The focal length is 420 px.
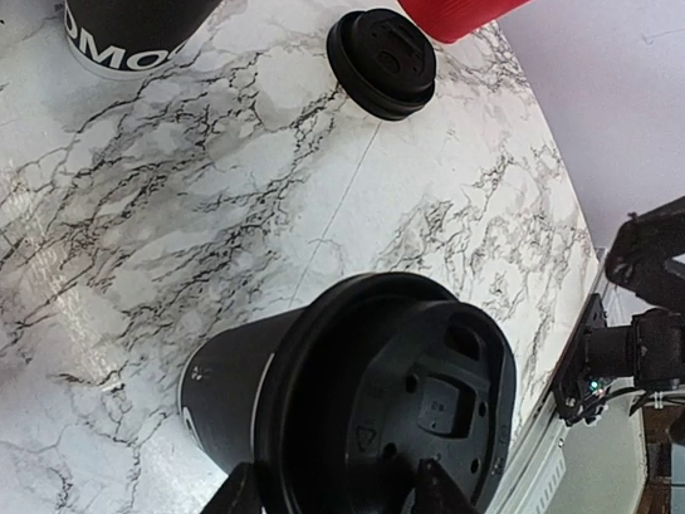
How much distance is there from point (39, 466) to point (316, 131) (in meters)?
0.232

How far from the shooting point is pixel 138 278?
0.568 ft

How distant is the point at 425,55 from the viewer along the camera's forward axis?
29.0 cm

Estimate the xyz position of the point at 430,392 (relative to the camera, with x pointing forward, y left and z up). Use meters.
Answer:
(0.100, -0.022, -0.034)

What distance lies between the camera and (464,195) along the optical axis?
0.339 metres

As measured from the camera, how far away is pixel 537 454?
36.1cm

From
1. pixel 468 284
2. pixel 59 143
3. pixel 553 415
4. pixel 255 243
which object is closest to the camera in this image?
pixel 59 143

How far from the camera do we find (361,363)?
8.5 cm

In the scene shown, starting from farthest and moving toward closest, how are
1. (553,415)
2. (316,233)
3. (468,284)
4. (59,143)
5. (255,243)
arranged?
(553,415), (468,284), (316,233), (255,243), (59,143)

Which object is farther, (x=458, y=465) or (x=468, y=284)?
(x=468, y=284)

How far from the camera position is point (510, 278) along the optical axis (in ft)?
1.196

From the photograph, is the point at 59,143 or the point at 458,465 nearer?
the point at 458,465

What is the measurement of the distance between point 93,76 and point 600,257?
0.663m

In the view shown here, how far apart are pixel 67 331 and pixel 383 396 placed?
0.138 m

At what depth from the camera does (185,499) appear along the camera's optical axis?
0.164 m

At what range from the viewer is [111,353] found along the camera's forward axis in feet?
0.523

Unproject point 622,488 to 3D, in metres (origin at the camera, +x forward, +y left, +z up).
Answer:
(0.547, -0.485, -0.396)

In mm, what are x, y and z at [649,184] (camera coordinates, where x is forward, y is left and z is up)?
(504, -448, 107)

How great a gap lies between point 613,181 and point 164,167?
602 millimetres

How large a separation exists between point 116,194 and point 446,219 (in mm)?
233

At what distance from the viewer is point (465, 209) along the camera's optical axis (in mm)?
337

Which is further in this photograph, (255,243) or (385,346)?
(255,243)

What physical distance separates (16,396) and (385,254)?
0.218 metres
